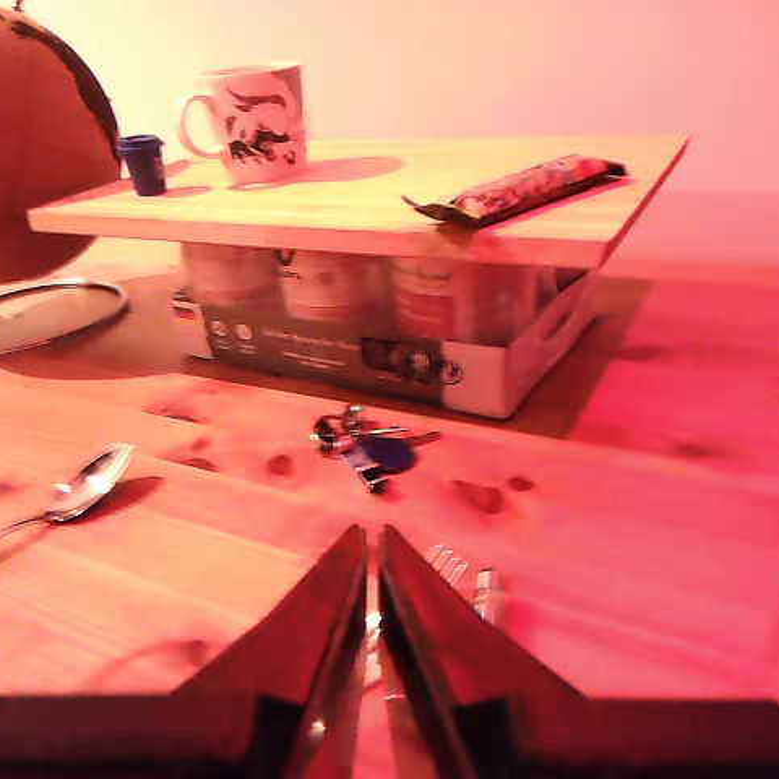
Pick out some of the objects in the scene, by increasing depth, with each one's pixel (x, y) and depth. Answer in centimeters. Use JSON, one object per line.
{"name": "bunch of keys", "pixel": [374, 453], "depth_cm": 48.0}
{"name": "wooden board", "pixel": [348, 197], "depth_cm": 53.5}
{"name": "can", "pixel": [322, 286], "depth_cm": 54.6}
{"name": "white mug", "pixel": [257, 114], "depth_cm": 58.4}
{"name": "small blue cup", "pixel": [142, 153], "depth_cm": 59.4}
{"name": "can", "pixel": [218, 275], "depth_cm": 59.8}

